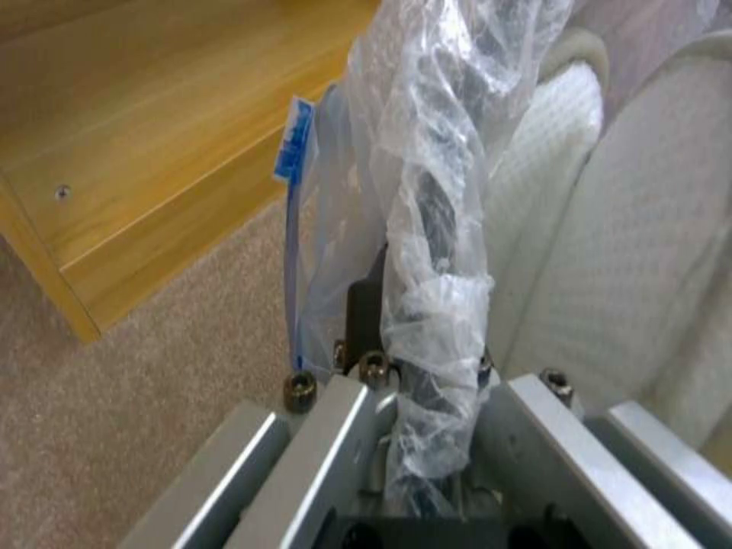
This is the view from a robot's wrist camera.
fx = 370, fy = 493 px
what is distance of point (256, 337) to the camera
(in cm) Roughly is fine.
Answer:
43 cm
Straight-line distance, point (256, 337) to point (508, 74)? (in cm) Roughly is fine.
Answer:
37 cm
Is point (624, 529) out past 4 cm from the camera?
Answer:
yes
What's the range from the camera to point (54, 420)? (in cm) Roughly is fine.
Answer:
36 cm
